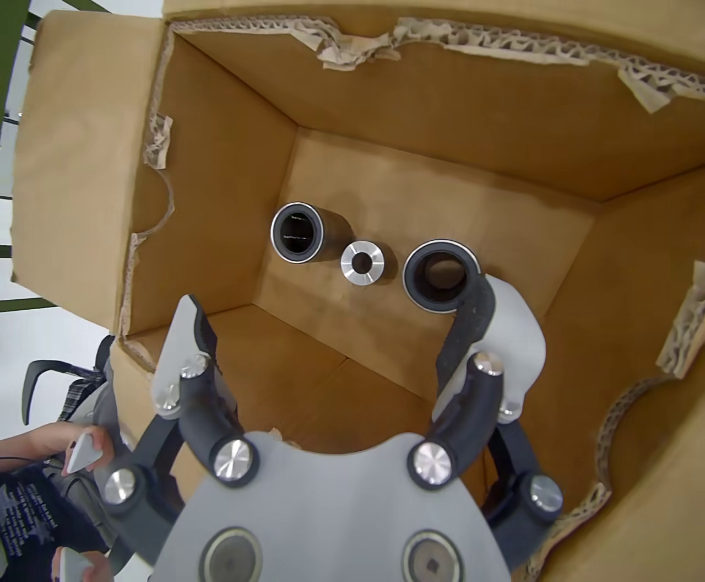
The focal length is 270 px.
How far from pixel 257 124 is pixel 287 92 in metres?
0.053

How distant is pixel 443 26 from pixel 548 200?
0.172 m

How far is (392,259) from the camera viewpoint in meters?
0.256

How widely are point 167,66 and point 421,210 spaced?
216 millimetres

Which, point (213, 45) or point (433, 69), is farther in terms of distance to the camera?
point (213, 45)

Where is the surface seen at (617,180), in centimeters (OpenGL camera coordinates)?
(16.5, 5.9, -14.1)

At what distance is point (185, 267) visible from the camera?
0.744 feet

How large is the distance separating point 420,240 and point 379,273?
0.204 feet

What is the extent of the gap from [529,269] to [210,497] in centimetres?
25.0

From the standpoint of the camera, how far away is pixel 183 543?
4.5 centimetres

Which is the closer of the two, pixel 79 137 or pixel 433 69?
pixel 433 69

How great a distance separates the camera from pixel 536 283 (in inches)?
8.28

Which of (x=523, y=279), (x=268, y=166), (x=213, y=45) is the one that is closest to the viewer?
(x=213, y=45)

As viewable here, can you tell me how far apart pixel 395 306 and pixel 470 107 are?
177 millimetres

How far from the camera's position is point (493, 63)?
9.3 centimetres

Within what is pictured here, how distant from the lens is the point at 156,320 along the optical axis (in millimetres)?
220

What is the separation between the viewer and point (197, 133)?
19.1 cm

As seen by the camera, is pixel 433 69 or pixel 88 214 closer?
pixel 433 69

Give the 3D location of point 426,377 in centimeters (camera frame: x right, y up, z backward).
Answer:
(8.3, -9.8, -25.7)

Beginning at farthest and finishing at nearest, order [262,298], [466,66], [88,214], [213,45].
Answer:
[262,298] → [88,214] → [213,45] → [466,66]

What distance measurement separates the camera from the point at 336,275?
0.937 feet

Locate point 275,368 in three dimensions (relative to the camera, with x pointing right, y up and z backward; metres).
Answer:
(-0.059, -0.078, -0.229)

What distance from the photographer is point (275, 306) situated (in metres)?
0.322
